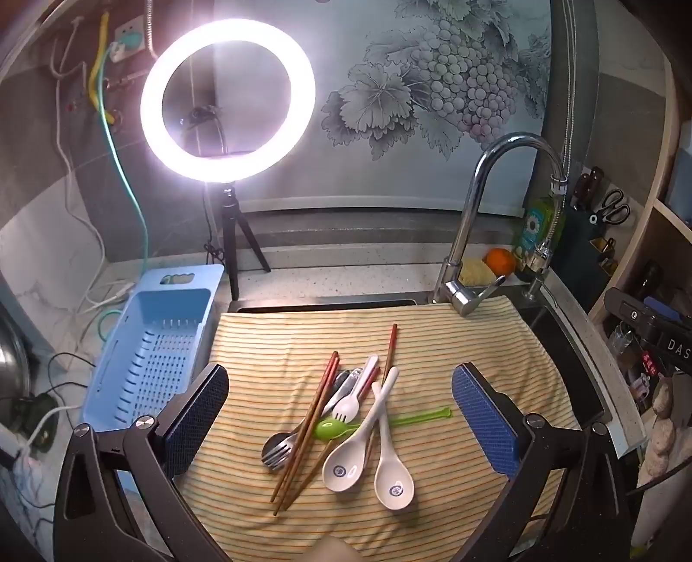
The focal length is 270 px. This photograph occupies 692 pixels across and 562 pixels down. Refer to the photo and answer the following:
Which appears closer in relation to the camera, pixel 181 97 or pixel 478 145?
pixel 181 97

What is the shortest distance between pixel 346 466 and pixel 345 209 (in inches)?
20.13

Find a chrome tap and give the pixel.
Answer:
(475, 207)

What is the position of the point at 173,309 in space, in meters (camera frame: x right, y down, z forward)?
(-0.306, 0.040, 0.412)

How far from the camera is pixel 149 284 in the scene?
39.6 centimetres

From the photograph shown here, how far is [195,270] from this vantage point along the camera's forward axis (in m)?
0.428

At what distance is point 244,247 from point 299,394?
347mm

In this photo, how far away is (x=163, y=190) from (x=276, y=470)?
1.729 ft

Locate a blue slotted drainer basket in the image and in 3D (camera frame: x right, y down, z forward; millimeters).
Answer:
[149, 350], at (-343, 112, 374)

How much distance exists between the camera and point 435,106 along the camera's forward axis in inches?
16.81

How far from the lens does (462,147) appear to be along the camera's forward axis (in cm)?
48.9

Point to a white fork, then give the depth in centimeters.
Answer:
(350, 404), 30.4 centimeters

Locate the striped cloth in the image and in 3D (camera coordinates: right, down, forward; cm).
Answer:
(432, 346), at (13.6, 8.8, 37.8)

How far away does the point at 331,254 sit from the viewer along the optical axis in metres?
0.562

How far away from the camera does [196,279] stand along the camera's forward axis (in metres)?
0.409

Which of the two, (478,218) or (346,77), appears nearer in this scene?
(346,77)

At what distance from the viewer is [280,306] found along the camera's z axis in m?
0.486

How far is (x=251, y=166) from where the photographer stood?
0.366 metres

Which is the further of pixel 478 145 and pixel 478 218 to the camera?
pixel 478 218

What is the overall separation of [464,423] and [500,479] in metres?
0.095

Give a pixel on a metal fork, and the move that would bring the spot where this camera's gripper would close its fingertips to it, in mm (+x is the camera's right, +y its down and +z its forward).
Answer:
(279, 451), offset (-71, 152, 124)

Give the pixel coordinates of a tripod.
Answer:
(230, 227)

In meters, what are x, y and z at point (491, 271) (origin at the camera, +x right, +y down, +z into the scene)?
(0.355, -0.038, 0.560)
